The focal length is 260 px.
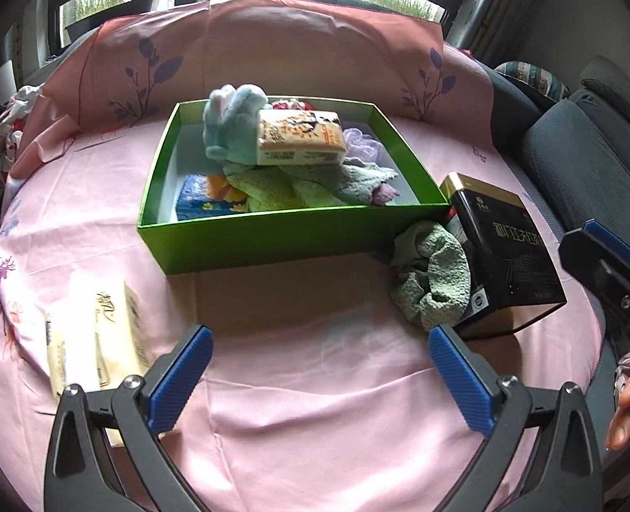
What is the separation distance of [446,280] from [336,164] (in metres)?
0.134

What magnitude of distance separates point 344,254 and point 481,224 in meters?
0.134

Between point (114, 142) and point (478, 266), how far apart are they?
499mm

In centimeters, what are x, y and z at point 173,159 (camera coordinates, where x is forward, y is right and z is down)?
(24.5, -16.0, -10.7)

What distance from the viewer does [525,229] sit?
0.198 meters

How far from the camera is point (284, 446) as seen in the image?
0.150 meters

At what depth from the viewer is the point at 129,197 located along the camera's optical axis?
0.789 feet

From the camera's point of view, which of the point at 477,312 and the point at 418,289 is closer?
the point at 477,312

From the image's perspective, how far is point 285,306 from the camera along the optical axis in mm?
214

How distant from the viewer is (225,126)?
0.674 ft

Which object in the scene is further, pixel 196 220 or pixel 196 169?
pixel 196 169

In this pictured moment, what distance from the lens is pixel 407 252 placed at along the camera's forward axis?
229 millimetres

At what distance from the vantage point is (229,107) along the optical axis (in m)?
0.200

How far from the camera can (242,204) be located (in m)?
0.231

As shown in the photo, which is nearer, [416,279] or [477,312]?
[477,312]

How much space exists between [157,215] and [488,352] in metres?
0.351

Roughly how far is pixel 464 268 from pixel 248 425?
0.681 feet

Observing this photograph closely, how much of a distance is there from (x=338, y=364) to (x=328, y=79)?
1.567 ft

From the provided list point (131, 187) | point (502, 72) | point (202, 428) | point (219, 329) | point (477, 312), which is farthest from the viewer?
point (502, 72)

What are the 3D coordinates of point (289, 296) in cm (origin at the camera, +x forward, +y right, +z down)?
(22.0, -2.2, 3.5)

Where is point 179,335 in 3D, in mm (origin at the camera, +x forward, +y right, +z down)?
(182, -111, 65)

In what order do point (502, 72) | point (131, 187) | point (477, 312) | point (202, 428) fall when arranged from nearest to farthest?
point (202, 428) < point (477, 312) < point (131, 187) < point (502, 72)

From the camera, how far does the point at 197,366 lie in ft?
0.300
